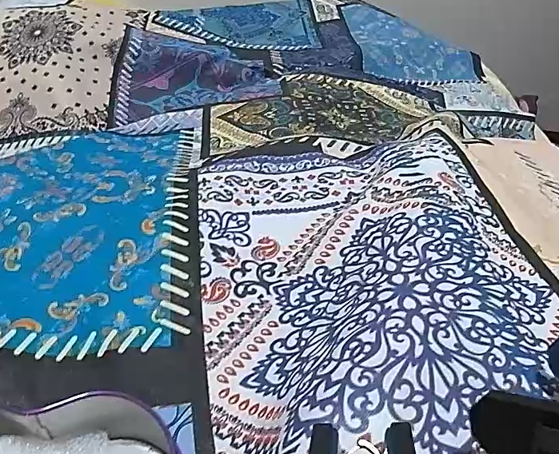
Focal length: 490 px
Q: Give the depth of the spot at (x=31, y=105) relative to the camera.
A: Roughly 47.9 cm from the viewpoint.
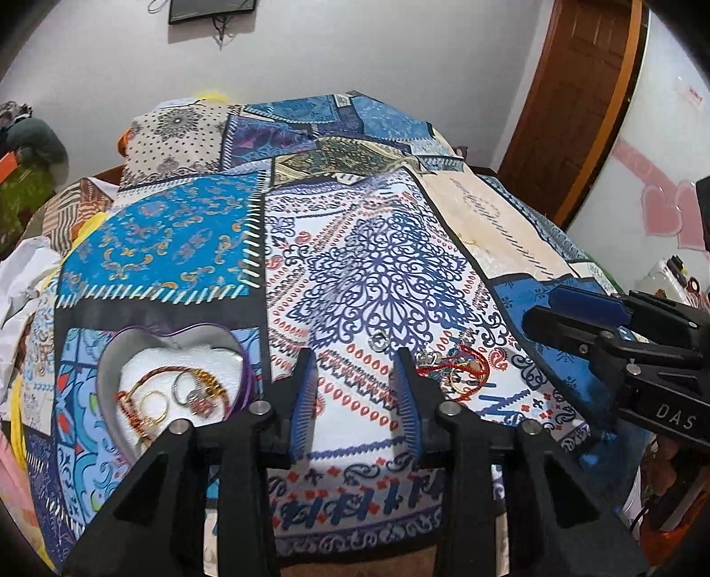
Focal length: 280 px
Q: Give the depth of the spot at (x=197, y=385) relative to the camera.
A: Roughly 12.7 cm from the viewpoint.
